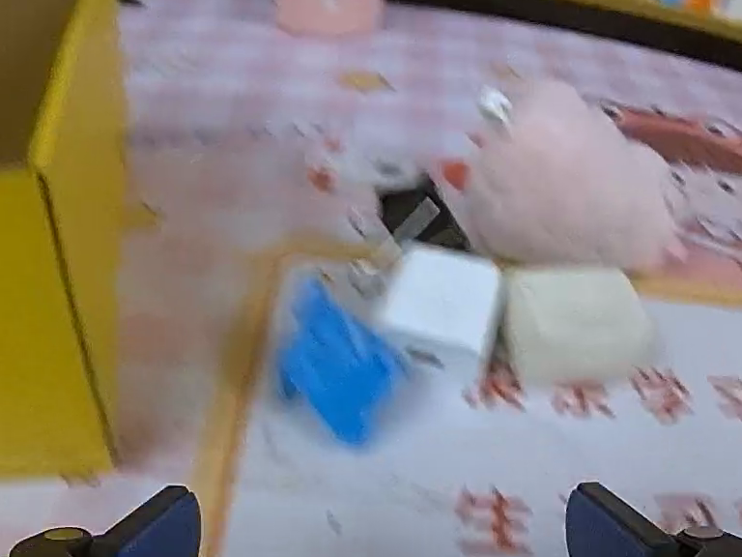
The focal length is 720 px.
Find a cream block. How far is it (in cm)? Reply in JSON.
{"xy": [572, 328], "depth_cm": 26.9}
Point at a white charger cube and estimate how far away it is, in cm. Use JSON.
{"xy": [442, 308], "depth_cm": 27.0}
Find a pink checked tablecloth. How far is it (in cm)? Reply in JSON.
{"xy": [229, 101], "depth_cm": 43.4}
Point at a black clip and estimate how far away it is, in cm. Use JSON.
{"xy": [417, 221], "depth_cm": 30.3}
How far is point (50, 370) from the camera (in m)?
0.19
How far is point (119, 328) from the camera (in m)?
0.28
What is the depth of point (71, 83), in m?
0.19
